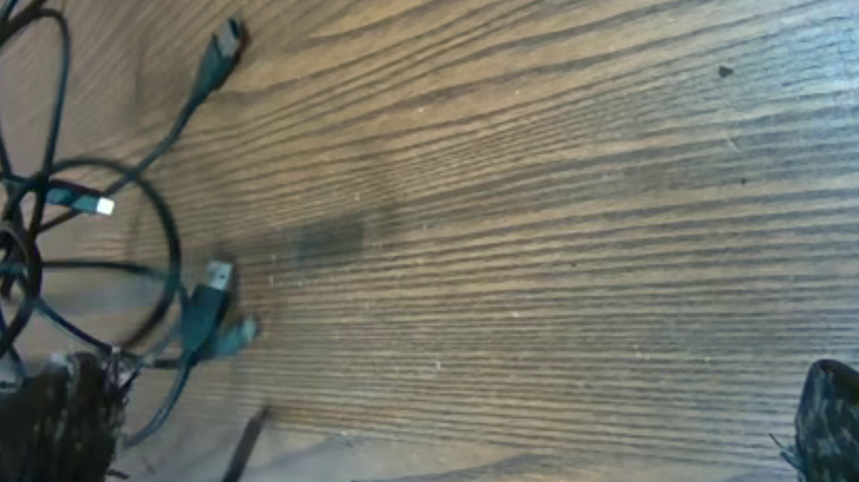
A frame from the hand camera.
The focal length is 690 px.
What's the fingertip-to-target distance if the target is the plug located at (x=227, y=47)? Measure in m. The fingertips are 0.252 m from the plug located at (x=227, y=47).
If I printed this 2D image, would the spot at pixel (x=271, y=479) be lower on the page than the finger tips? Yes.
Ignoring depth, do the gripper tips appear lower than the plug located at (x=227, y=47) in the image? Yes.
